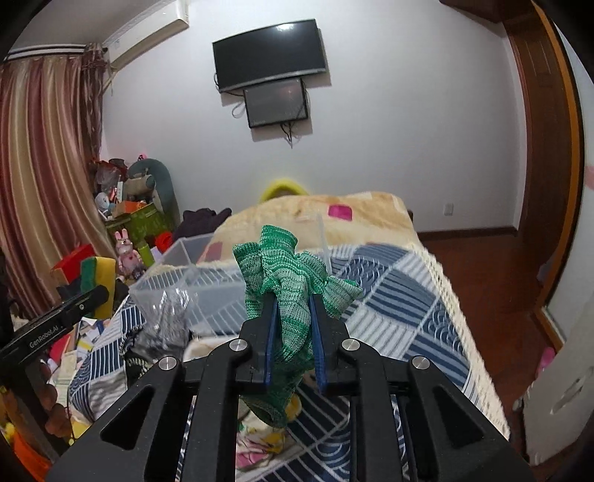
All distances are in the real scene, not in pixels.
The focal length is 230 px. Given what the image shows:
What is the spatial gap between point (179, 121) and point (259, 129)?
0.661 meters

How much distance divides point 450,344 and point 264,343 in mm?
196

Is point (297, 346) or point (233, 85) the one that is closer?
point (297, 346)

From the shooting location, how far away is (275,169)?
5.077 feet

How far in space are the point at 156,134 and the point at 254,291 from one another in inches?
77.57

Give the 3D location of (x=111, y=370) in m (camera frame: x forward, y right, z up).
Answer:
(0.214, -0.253, -0.176)

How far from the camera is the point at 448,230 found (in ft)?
5.082

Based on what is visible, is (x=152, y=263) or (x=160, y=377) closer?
(x=160, y=377)

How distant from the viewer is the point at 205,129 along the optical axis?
1.450 meters

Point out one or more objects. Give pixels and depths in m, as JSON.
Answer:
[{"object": "green knitted glove", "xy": [286, 282], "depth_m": 0.114}, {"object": "crinkled silver bag", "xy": [167, 315], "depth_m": 0.205}]

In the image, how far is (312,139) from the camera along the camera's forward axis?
1.415 metres

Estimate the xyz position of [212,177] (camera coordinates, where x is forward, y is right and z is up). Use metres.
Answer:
(1.622, -0.587, 0.524)

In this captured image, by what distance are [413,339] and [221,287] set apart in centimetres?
19.9

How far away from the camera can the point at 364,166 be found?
1449mm

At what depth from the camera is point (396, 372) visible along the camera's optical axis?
0.209 ft

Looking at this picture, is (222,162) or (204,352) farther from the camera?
(222,162)

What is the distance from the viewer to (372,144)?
1371 millimetres

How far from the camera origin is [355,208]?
799 millimetres
